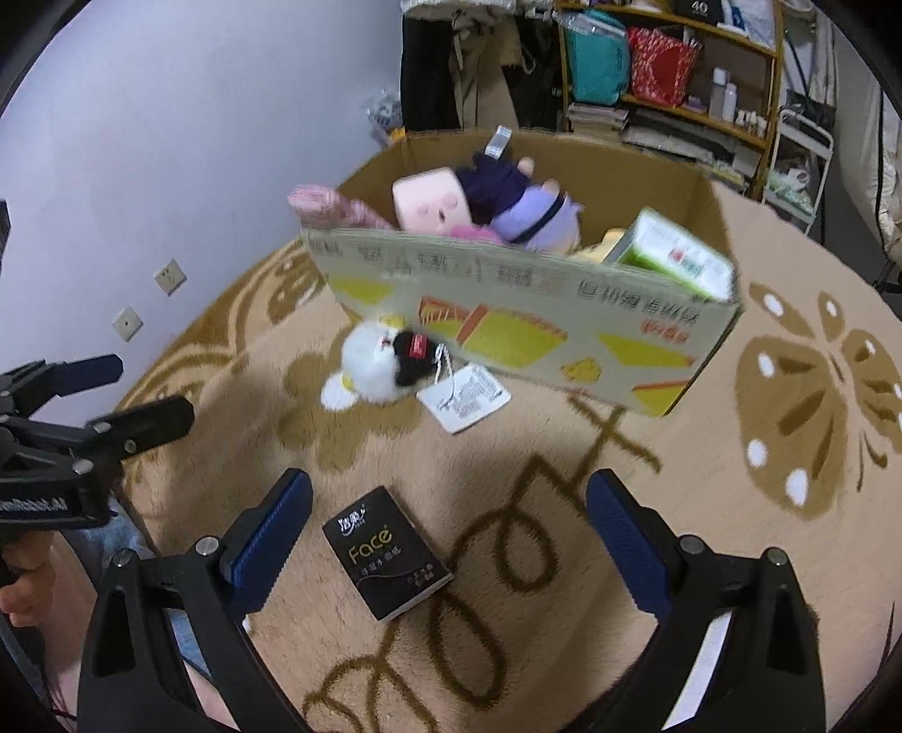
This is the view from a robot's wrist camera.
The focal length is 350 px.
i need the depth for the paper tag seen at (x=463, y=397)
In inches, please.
About 9.0 inches

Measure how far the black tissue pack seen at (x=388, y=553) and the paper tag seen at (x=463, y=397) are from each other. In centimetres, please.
About 11.0 centimetres

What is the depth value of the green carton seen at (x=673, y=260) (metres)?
About 0.115 metres

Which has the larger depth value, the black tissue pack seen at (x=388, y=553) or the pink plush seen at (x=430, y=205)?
The pink plush

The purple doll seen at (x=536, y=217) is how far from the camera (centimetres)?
About 22.7 centimetres

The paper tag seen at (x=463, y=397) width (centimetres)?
About 4.9 centimetres

